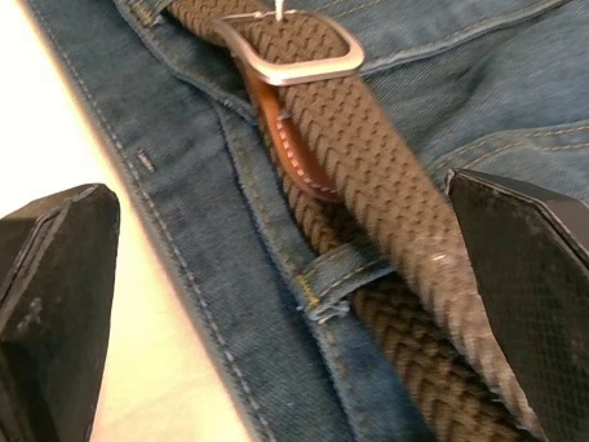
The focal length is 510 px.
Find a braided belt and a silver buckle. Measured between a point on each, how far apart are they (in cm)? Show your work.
Braided belt: at (337, 150), depth ≈ 13.8 cm
Silver buckle: at (279, 75), depth ≈ 15.0 cm
Gap in the image plane ≈ 2.7 cm
Depth gap = 15.0 − 13.8 = 1.2 cm
Distance = √(gap in the image plane² + depth gap²) = √(2.7² + 1.2²) = 3.0 cm
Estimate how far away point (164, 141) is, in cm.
17.1
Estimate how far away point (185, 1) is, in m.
0.193
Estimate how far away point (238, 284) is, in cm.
14.2
